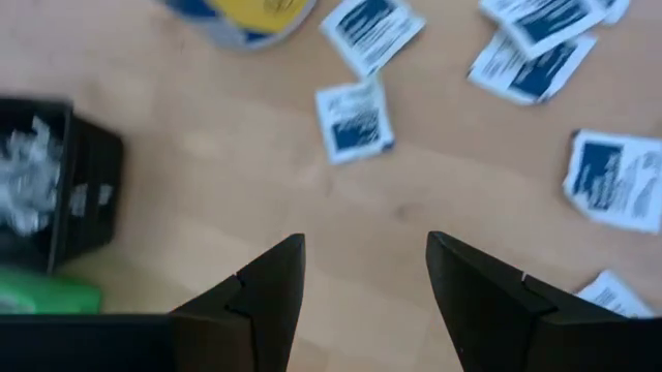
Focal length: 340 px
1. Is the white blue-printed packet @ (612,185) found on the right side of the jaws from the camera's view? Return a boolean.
true
